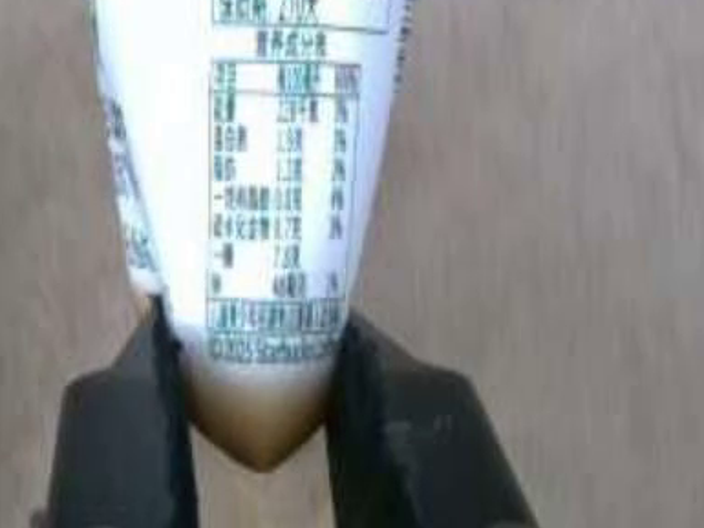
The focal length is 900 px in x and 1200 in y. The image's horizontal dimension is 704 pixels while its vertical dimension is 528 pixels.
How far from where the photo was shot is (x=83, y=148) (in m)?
0.423

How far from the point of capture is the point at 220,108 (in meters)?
0.104

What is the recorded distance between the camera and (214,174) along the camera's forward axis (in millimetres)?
105

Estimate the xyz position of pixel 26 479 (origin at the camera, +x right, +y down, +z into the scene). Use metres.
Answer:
(-0.139, 0.069, 0.360)

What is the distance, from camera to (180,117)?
4.13 inches

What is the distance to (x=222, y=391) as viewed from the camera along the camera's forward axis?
0.367 ft

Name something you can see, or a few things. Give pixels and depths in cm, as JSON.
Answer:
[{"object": "white label", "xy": [253, 79], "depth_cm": 10.3}]

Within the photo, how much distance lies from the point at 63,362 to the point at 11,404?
27 mm

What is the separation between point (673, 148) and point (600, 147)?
0.032m

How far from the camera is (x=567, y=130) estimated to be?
1.463 ft

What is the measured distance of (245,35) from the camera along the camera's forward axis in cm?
10.3

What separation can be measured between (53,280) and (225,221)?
31.4 cm

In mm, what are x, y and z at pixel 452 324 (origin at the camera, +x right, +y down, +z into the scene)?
(41, 21, 405)

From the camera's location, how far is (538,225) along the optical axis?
1.401ft
